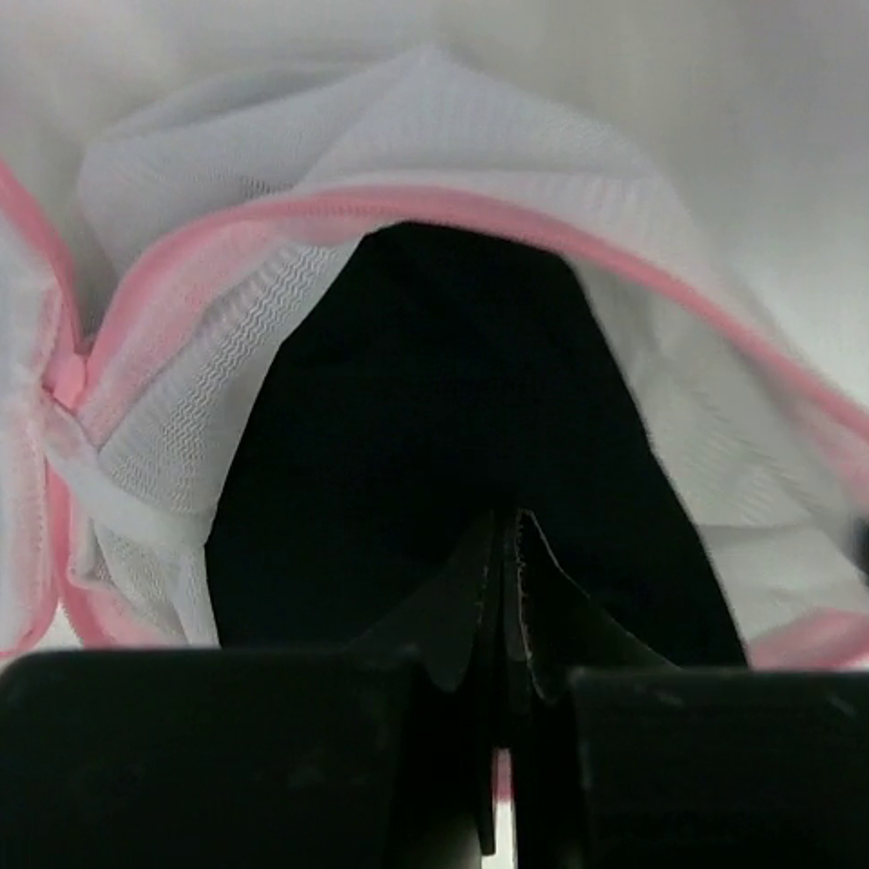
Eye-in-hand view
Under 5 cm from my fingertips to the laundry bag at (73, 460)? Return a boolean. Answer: False
